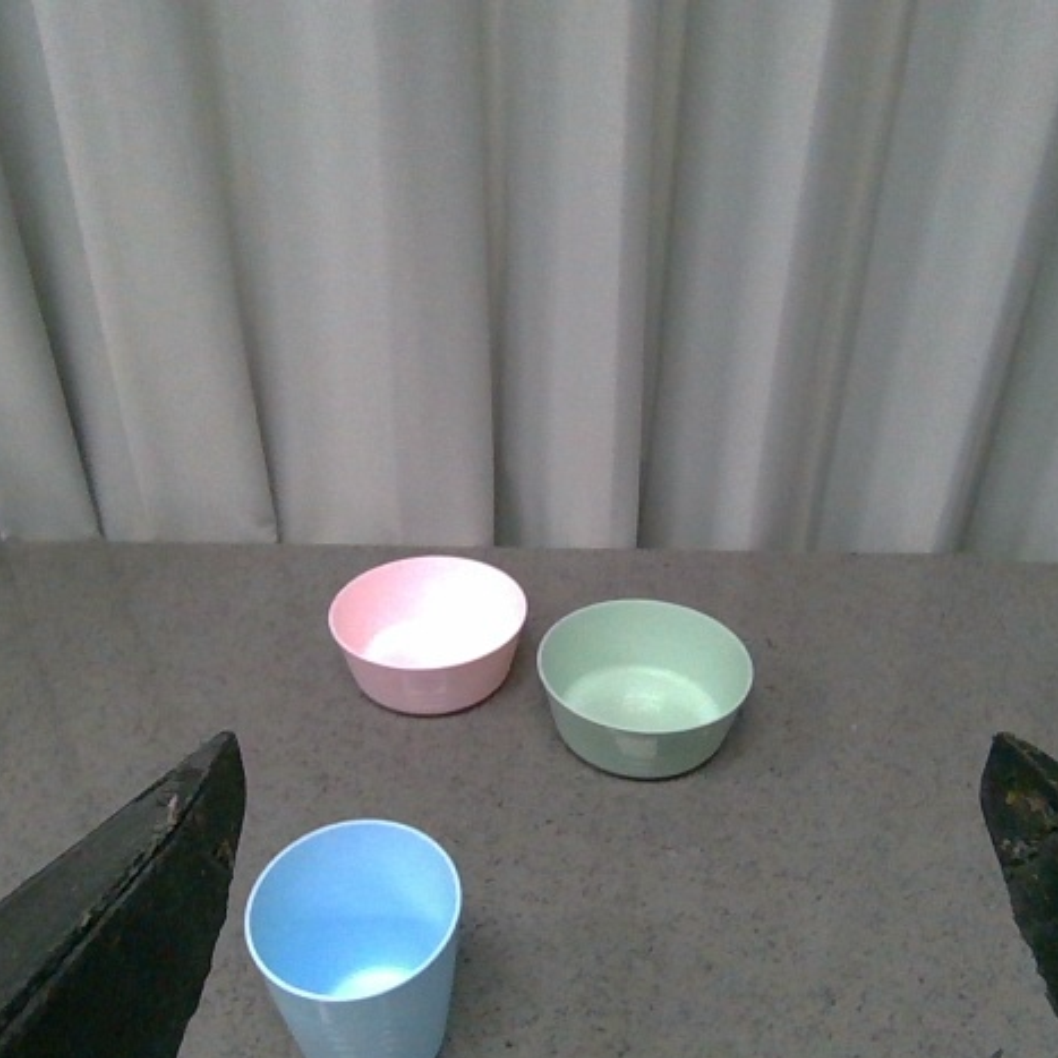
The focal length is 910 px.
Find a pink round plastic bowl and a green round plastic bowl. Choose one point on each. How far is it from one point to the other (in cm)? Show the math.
Pink round plastic bowl: at (424, 628), depth ≈ 60.2 cm
Green round plastic bowl: at (646, 678), depth ≈ 55.2 cm
Gap across the image ≈ 14.3 cm
Depth gap = 60.2 - 55.2 = 5.0 cm
Distance = √(gap across the image² + depth gap²) = √(14.3² + 5.0²) = 15.1 cm
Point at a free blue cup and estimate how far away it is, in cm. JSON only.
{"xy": [354, 907], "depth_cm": 37.1}
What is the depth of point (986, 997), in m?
0.377
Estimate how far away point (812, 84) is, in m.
0.547
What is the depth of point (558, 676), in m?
0.527
